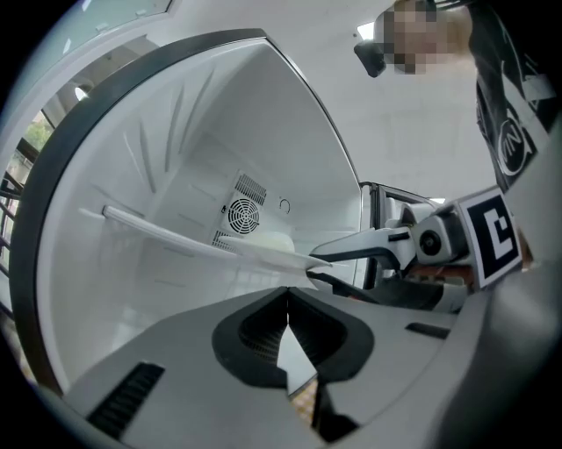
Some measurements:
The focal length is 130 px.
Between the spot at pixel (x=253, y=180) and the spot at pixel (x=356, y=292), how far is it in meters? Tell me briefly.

Around 0.311 m, point to point.

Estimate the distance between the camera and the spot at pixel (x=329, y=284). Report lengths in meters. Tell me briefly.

Approximately 0.119 m.

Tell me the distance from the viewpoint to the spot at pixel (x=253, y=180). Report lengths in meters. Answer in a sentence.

The depth is 0.320 m.

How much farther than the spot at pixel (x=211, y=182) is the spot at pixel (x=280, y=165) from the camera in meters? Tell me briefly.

Approximately 0.051 m.

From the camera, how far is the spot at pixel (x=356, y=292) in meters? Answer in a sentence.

I'd say 0.104 m.

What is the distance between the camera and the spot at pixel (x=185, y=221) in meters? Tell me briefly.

Somewhere near 0.209 m.

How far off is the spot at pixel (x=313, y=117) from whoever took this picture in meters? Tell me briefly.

Looks like 0.177 m.

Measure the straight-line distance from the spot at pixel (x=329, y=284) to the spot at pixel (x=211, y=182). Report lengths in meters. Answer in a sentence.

They're about 0.270 m apart.

